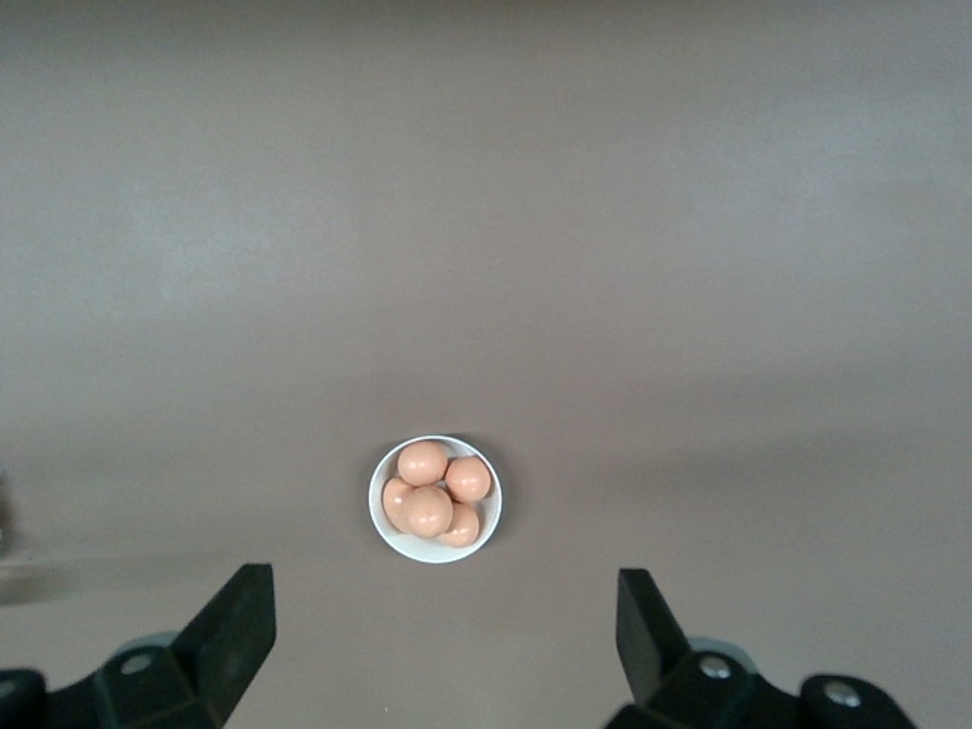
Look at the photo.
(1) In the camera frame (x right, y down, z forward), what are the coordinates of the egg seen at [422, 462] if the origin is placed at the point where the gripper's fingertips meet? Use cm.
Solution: (-4.7, 2.3, 34.9)
